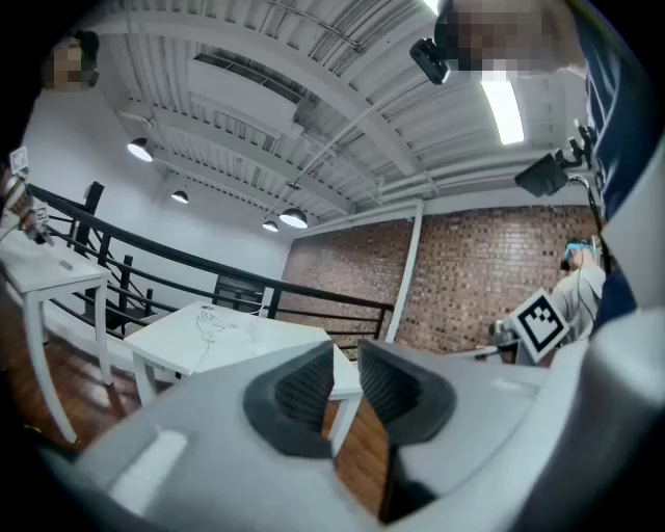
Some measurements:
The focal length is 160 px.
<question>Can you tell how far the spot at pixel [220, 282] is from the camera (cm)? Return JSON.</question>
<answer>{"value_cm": 464.9}</answer>
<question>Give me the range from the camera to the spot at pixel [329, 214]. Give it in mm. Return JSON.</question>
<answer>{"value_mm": 4410}</answer>
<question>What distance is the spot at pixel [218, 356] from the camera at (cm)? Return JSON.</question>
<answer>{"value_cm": 36.0}</answer>
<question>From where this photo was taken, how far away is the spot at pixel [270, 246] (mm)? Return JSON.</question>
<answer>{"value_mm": 5577}</answer>
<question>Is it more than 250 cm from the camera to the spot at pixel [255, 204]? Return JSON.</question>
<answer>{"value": true}</answer>
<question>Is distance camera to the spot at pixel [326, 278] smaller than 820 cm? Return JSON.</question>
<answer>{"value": true}</answer>
